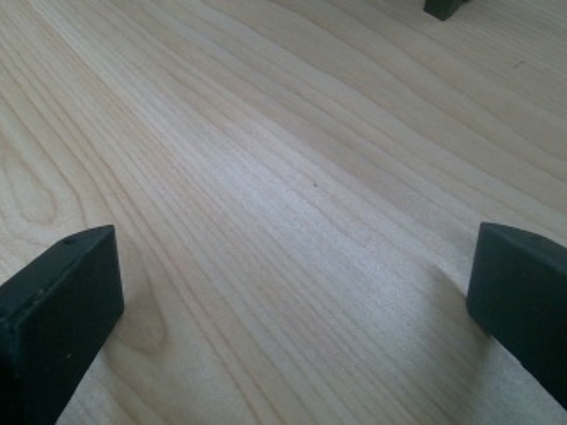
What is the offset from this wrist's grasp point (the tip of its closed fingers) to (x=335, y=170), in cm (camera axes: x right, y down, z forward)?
(1.4, -1.9, 0.1)

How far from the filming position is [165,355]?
0.281ft

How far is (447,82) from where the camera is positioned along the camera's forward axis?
0.440ft

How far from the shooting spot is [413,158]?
0.12 meters

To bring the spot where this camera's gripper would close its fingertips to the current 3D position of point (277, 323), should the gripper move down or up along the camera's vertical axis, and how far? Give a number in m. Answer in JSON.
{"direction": "down", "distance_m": 0.020}

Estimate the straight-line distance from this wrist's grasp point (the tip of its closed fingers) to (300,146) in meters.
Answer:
0.03

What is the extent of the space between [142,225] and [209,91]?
0.171 feet

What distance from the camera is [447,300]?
0.318 feet

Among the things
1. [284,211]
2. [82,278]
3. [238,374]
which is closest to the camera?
[82,278]

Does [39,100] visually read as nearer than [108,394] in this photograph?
No

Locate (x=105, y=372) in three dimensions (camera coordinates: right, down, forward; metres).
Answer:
(-0.039, 0.035, 0.082)

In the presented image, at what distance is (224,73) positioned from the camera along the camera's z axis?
0.428 feet

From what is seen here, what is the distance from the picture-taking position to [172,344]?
0.09 meters

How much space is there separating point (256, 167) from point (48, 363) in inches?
2.88

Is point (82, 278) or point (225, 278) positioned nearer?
point (82, 278)

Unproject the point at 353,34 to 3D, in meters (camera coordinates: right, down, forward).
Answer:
(0.026, -0.066, 0.144)

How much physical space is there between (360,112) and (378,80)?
0.054 ft

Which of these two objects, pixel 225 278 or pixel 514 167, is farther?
pixel 514 167

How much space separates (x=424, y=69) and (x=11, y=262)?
140mm

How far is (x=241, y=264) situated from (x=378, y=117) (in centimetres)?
6.5

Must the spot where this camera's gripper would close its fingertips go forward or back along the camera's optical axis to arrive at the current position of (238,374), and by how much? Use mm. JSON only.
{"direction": "back", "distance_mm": 28}

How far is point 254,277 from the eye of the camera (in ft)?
0.32

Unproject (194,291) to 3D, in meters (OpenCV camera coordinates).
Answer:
(-0.022, 0.019, 0.093)

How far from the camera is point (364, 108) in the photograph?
0.13 metres

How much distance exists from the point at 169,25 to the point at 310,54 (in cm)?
5.4

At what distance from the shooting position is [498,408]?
3.38 inches

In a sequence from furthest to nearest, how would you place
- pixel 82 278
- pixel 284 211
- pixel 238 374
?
1. pixel 284 211
2. pixel 238 374
3. pixel 82 278
